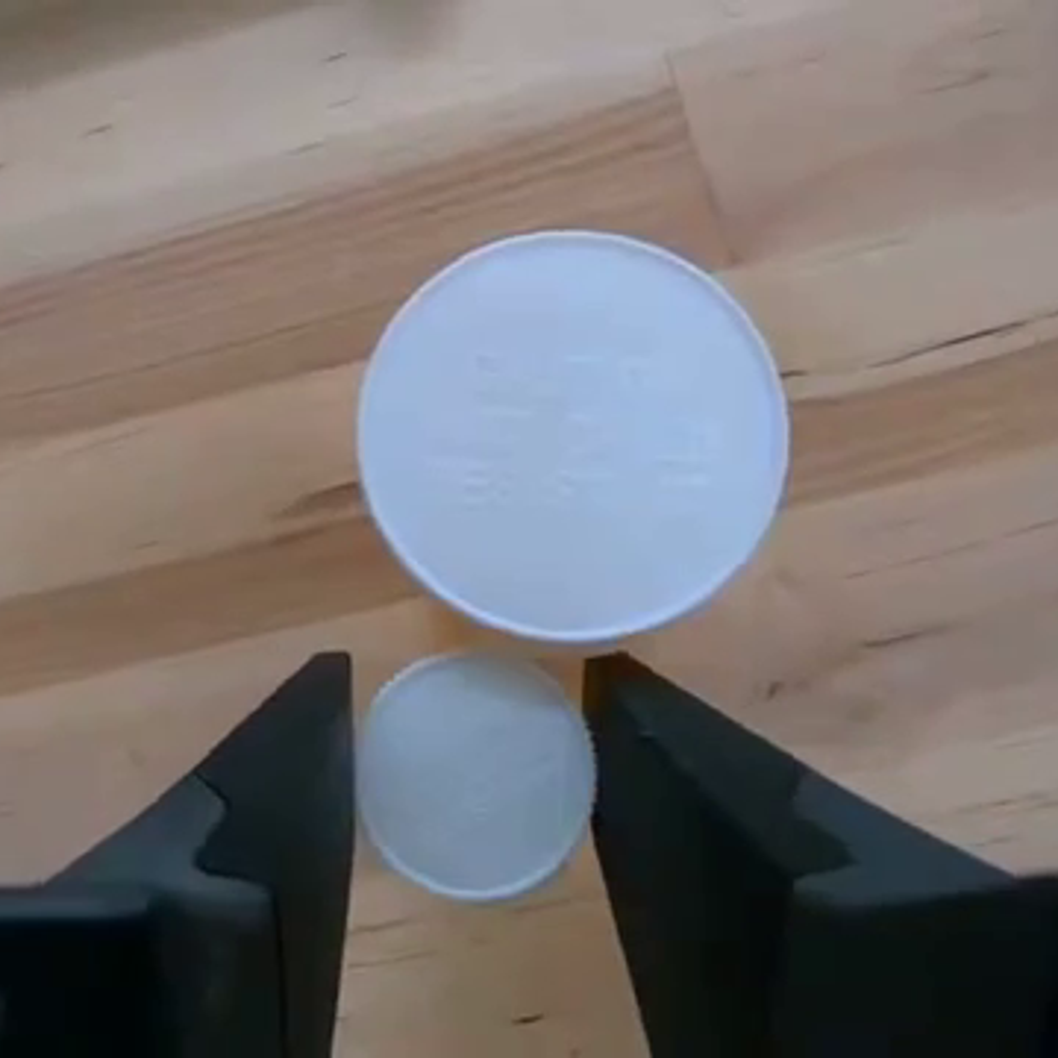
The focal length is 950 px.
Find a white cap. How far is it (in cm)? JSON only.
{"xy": [568, 407], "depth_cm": 10.3}
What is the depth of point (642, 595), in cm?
9.9
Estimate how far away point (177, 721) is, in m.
0.168
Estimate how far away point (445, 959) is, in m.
0.157
